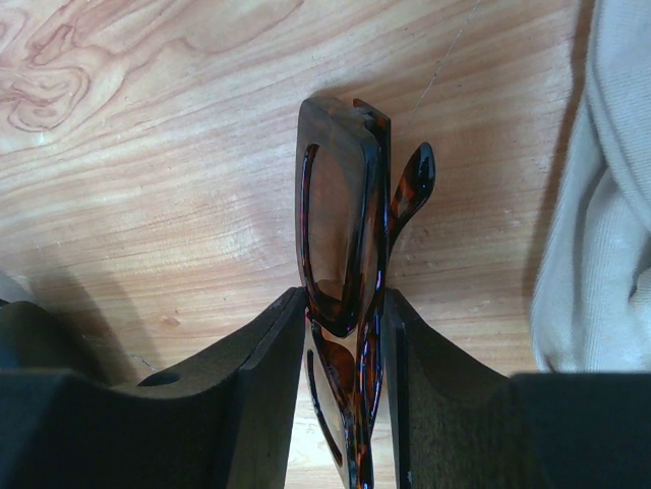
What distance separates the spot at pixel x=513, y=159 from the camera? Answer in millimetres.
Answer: ~114 millimetres
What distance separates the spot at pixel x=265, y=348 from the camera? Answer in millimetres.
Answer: ~93 millimetres
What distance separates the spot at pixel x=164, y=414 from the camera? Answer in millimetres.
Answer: ~46 millimetres
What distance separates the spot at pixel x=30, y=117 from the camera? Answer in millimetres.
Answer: ~165 millimetres
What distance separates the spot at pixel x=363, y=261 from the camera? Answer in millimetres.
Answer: ~124 millimetres
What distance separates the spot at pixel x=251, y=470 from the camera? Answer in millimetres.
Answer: ~79 millimetres
